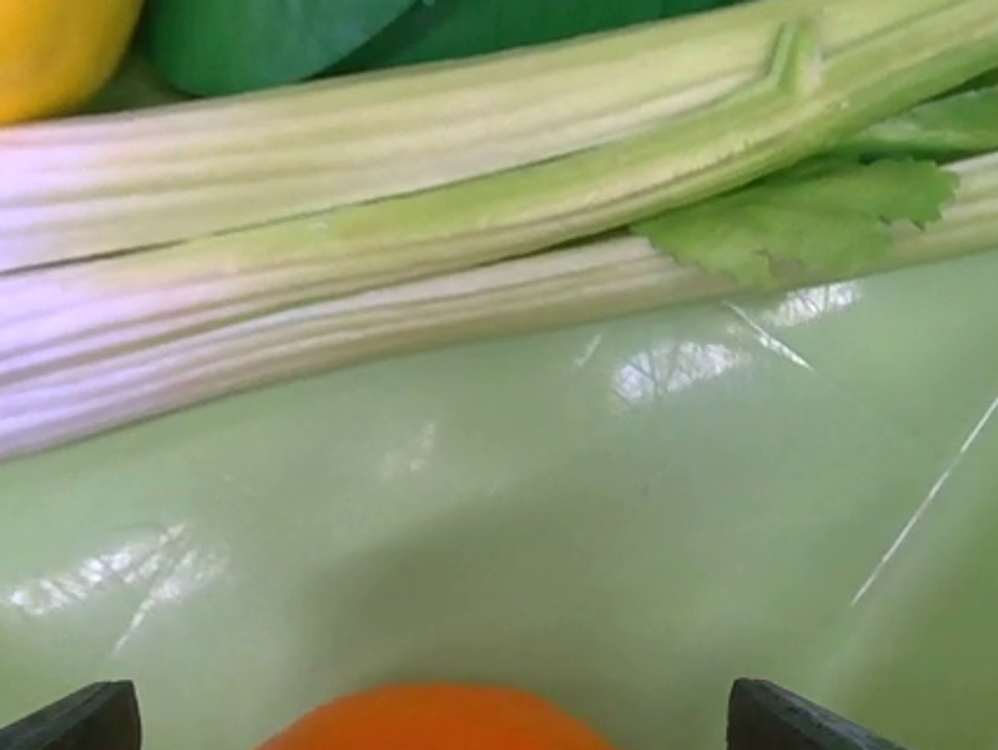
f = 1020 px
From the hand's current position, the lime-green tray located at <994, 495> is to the right.
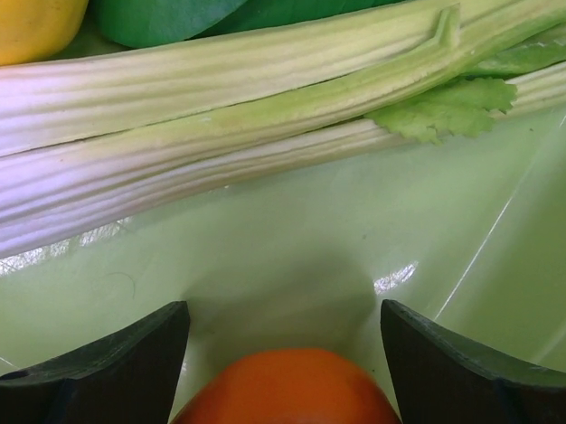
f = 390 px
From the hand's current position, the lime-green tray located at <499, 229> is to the right.
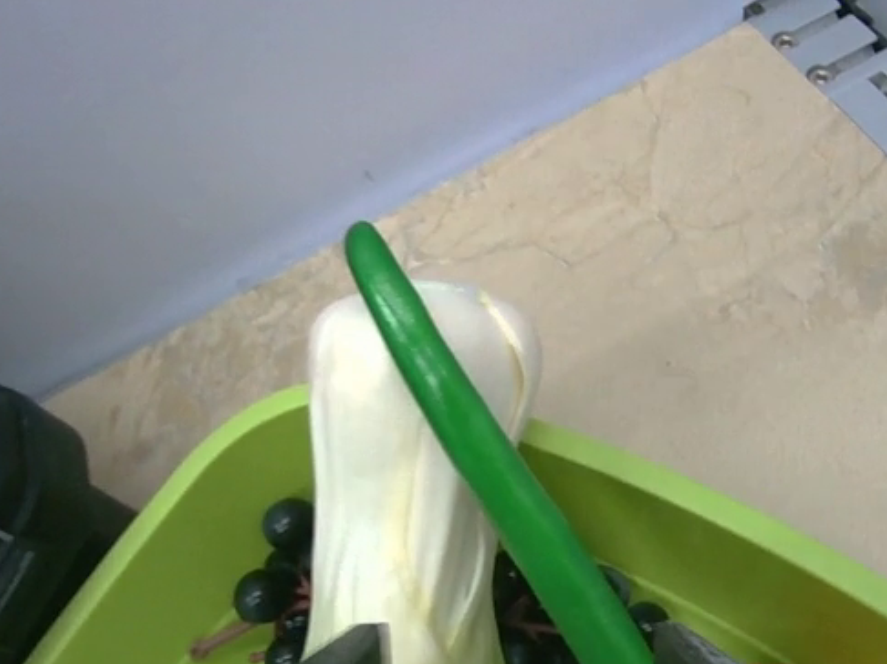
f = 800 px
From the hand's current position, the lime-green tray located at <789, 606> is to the right.
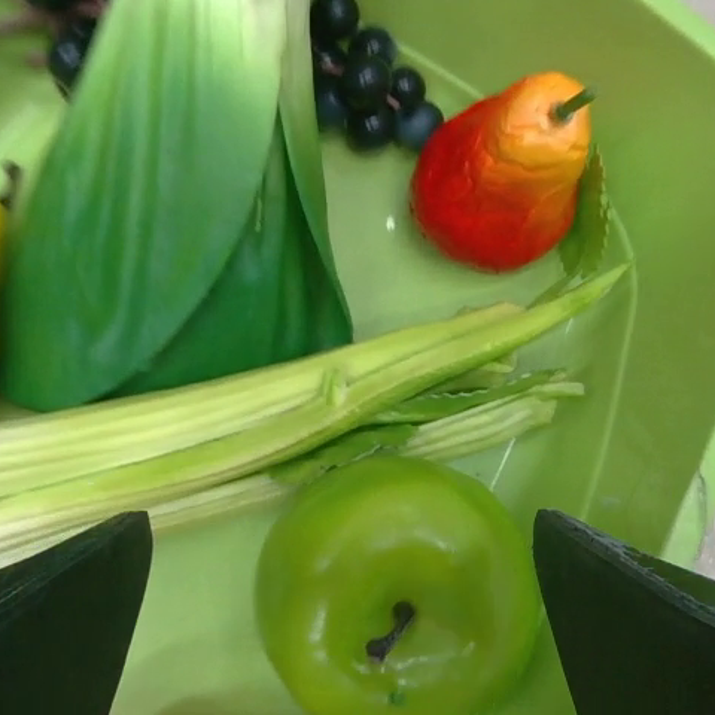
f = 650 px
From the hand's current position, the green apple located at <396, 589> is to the right.
